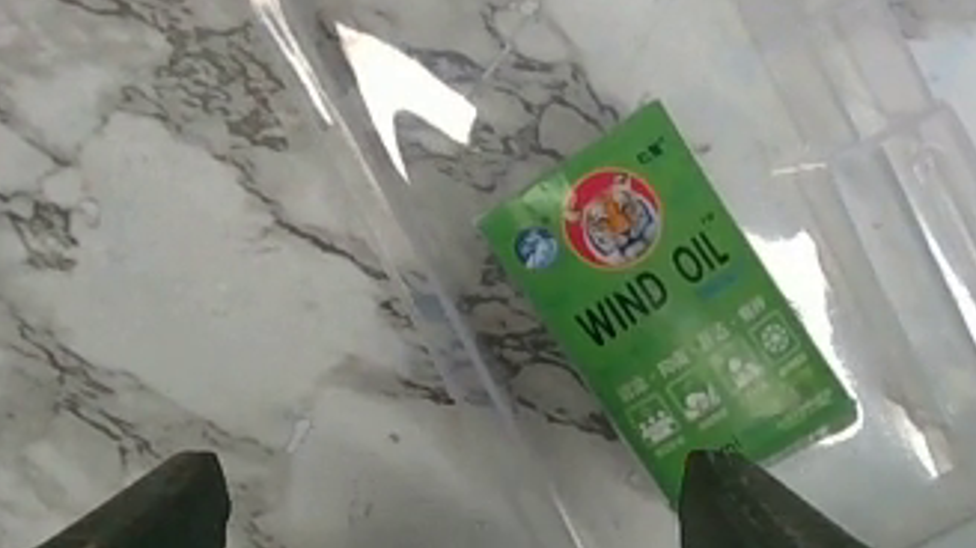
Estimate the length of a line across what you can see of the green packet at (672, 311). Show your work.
Actual size ≈ 3.2 cm
Endpoints: (581, 371), (756, 258)
Apparent size = √((756 - 581)² + (371 - 258)²) = 208 px
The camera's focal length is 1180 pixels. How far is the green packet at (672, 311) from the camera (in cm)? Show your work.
Distance = focal length · actual size / apparent size = 1180 · 3.2 / 208 = 18.2 cm
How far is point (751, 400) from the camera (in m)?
0.180
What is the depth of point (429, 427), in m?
0.203
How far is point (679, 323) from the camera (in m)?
0.179
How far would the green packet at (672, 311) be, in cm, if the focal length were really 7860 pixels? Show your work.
Distance = focal length · actual size / apparent size = 7860 · 3.2 / 208 = 120.9 cm
